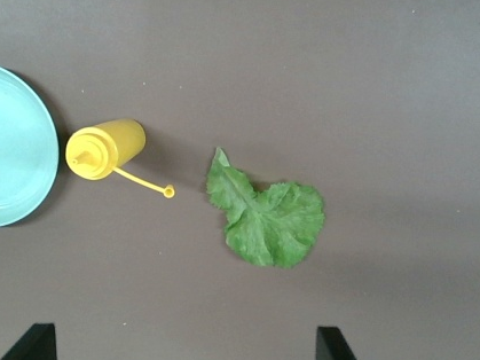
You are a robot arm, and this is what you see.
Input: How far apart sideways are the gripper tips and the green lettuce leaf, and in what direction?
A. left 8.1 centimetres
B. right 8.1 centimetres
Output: B
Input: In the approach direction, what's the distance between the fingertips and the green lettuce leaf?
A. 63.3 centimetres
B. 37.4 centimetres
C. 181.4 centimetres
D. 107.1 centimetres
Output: B
